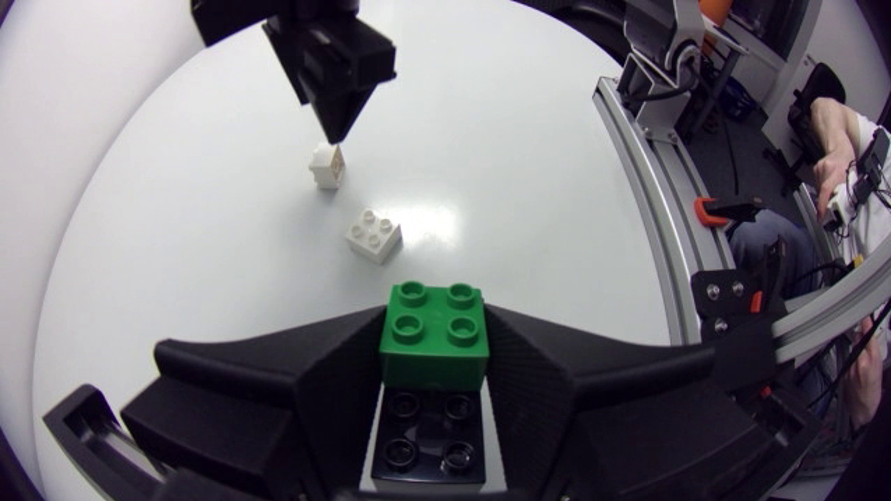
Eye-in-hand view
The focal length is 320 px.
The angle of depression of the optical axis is 63 deg.
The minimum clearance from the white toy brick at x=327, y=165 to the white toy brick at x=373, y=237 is 5.0 cm.
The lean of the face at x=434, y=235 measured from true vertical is 90 deg.
